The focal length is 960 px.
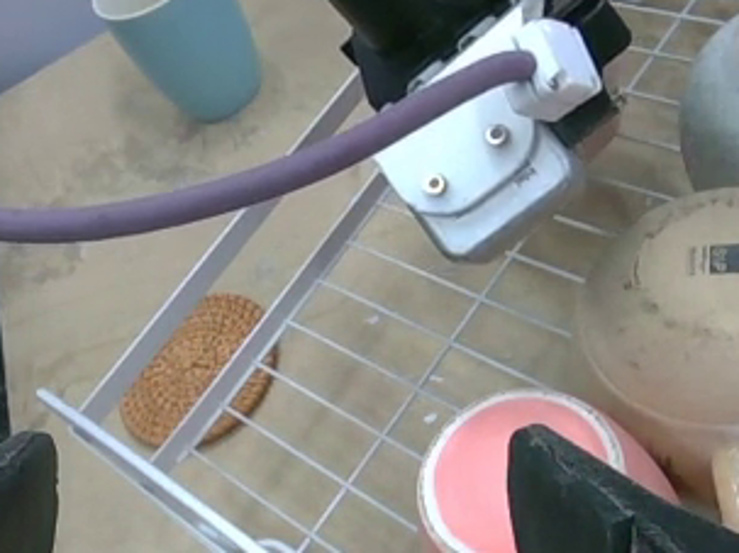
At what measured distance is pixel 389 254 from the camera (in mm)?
533

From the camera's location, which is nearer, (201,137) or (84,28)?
(201,137)

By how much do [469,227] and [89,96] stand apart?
562mm

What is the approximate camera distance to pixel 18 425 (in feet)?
1.831

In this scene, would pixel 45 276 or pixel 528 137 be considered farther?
pixel 45 276

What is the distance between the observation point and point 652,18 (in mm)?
566

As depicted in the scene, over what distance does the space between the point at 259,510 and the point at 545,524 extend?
35.5cm

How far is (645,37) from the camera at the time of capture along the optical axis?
558mm

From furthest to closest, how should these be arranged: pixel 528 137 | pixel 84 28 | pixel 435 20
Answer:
pixel 84 28 > pixel 435 20 > pixel 528 137

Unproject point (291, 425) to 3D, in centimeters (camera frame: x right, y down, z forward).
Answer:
(-4.1, 7.7, 48.7)

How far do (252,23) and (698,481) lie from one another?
1.708 ft

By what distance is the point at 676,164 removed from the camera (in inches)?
19.61

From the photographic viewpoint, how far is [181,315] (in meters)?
0.422

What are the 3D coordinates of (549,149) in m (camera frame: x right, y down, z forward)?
(0.044, -0.031, 0.246)

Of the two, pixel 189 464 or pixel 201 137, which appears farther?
pixel 201 137

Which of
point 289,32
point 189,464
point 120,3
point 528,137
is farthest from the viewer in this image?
point 289,32

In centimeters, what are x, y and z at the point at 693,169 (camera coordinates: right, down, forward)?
(12.2, -4.0, 37.7)

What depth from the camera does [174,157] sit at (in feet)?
2.157

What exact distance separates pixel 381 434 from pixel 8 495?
1.141ft

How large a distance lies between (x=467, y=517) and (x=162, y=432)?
28.1 centimetres

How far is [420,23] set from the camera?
0.304 metres

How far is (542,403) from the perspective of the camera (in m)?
0.276

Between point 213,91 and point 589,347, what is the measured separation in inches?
15.35
